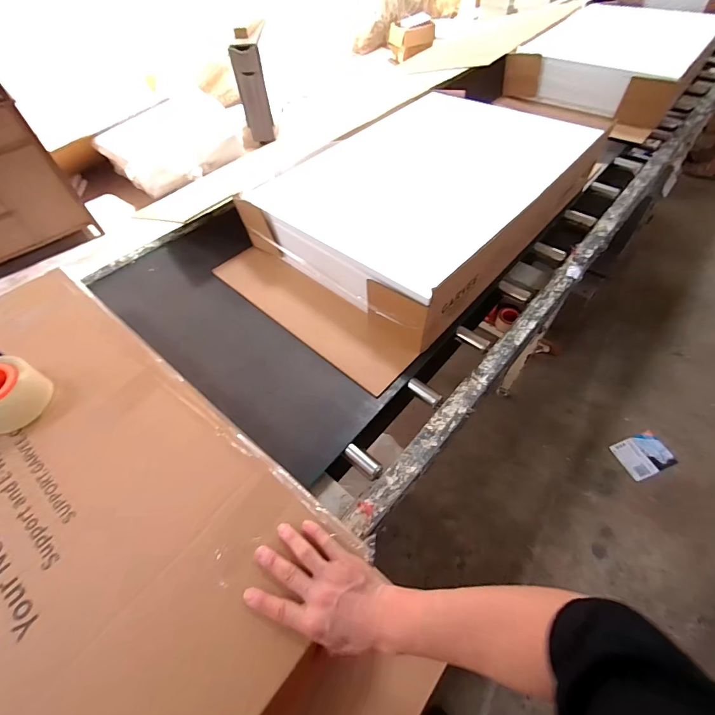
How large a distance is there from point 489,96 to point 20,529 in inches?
79.13

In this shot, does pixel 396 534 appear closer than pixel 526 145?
No

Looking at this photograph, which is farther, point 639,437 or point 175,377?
point 639,437

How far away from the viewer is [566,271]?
939 millimetres

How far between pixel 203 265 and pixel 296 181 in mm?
342

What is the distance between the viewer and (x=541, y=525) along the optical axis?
1.30m

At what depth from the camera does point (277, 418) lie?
74.5 cm

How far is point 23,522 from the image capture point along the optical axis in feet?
1.49

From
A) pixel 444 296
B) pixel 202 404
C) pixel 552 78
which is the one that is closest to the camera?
pixel 202 404

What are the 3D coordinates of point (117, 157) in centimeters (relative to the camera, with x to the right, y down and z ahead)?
(-147.6, -123.0, 220.1)

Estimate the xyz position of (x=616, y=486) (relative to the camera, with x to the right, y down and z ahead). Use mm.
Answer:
(988, 491, 1364)

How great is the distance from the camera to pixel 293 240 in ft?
2.88

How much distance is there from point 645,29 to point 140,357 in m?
2.19

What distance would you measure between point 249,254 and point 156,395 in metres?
0.56

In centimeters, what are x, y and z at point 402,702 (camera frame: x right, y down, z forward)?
(5.9, 45.1, 46.7)

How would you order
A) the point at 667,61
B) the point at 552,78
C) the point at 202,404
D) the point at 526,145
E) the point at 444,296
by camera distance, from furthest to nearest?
the point at 552,78 → the point at 667,61 → the point at 526,145 → the point at 444,296 → the point at 202,404

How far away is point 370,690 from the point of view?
475 millimetres

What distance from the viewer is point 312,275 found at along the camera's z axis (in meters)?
0.91

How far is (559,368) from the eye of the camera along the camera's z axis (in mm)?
1721

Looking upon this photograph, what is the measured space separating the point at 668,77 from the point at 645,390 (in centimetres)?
123.5

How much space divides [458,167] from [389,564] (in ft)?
4.19

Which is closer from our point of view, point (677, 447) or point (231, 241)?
point (231, 241)

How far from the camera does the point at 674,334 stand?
164.1 centimetres
